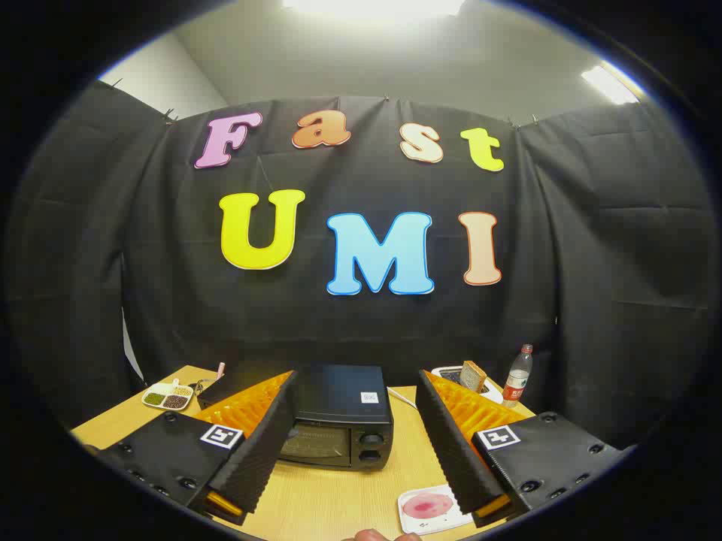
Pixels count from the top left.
From the camera, how far is pixel (x=189, y=170)?
(A) 119 inches (B) 238 inches (C) 30 inches (D) 60 inches
C
the camera and pixel (x=350, y=230) more than 13 inches apart?
(A) No (B) Yes
B
pixel (x=510, y=134) vs pixel (x=471, y=379), which is further away
(A) pixel (x=471, y=379) (B) pixel (x=510, y=134)
B
How much is the distance from pixel (x=448, y=179) to pixel (x=510, y=134)?
(A) 48 inches (B) 15 inches (C) 32 inches (D) 22 inches
D
Is pixel (x=483, y=182) less than 20 inches away from where the picture was taken?
(A) Yes (B) No
B
Estimate how far pixel (x=483, y=182) lies from pixel (x=189, y=170) in the physical scene.
(A) 31 inches (B) 48 inches (C) 75 inches
B
From this vantage point, how far off is pixel (x=320, y=255)?
(A) 30 inches (B) 17 inches
A
